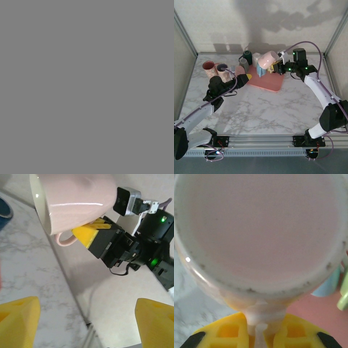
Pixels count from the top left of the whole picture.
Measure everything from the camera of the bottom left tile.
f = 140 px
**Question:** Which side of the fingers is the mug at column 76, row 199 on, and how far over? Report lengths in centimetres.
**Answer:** 1.5 cm left

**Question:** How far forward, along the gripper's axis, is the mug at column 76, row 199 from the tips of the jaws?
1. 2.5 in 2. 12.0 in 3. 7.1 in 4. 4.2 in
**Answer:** 4

